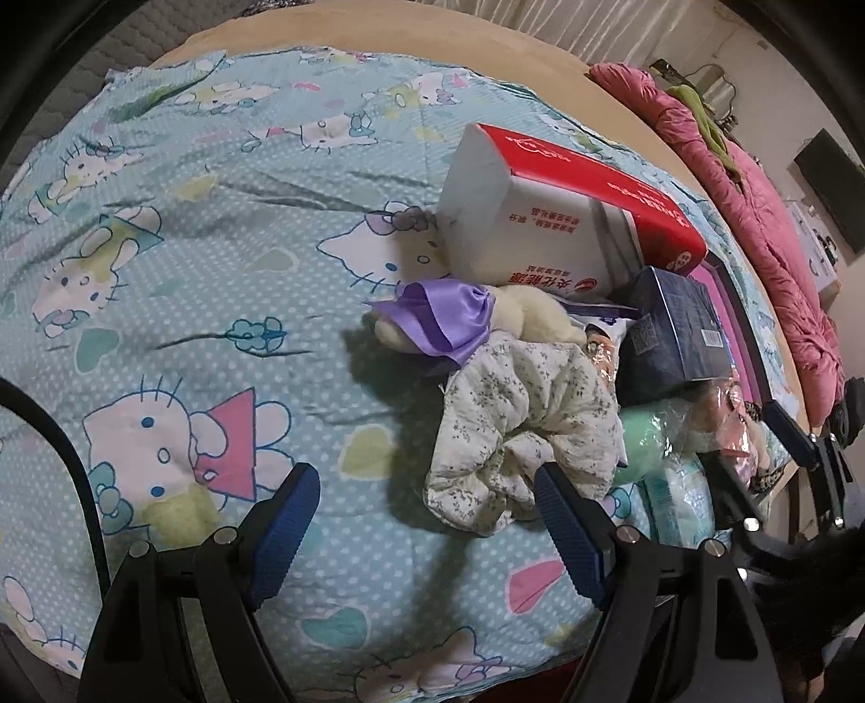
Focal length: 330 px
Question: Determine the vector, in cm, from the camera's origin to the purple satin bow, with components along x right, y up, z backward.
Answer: (0.6, 2.4, -12.7)

